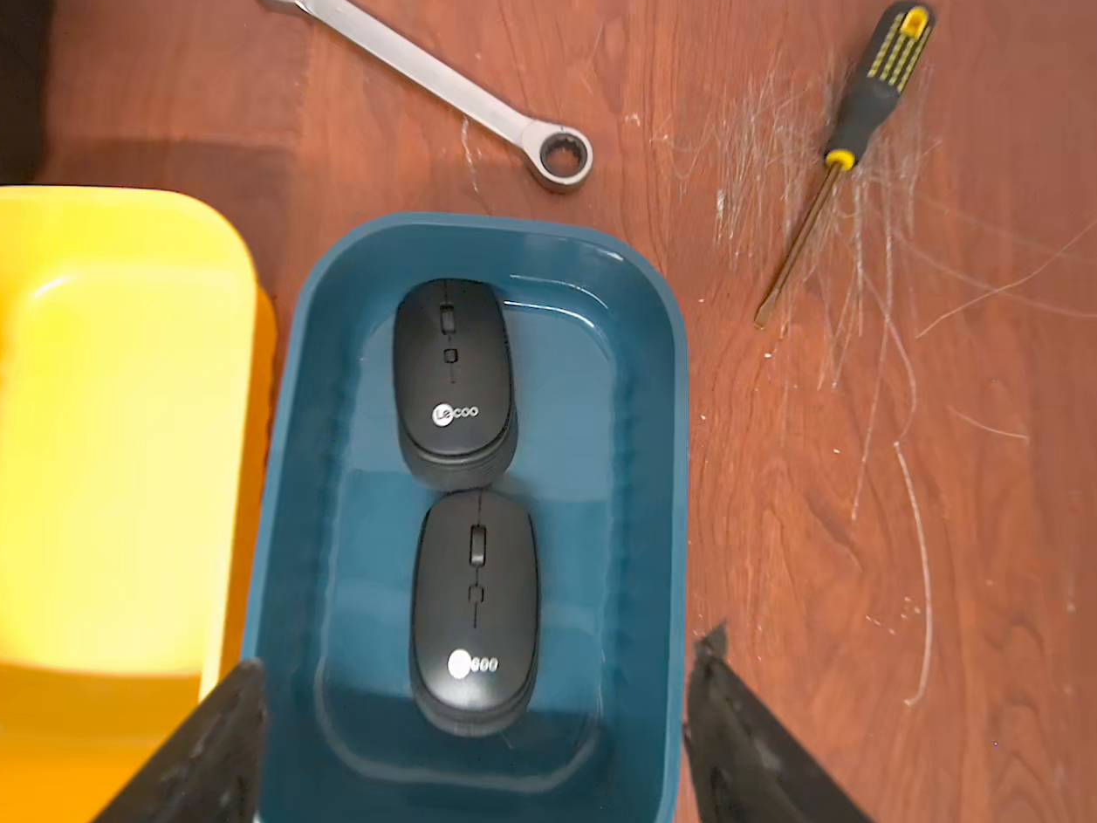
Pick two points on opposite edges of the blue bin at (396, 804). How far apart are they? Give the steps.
Actual size ≈ 16.6 cm
Opposite edges: (258, 550), (685, 558)
Apparent size = √((685 − 258)² + (558 − 550)²) = 427 px
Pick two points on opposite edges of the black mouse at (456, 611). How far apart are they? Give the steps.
Actual size ≈ 5.5 cm
Opposite edges: (412, 610), (538, 615)
Apparent size = √((538 − 412)² + (615 − 610)²) = 126 px
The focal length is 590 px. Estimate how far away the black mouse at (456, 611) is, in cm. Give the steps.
Distance = focal length × actual size / apparent size = 590 × 5.5 / 126 = 25.8 cm
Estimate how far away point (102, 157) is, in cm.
33.2
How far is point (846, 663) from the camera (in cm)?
28.3
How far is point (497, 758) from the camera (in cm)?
27.2
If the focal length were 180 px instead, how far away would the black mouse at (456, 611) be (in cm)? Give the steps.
Distance = focal length × actual size / apparent size = 180 × 5.5 / 126 = 7.9 cm
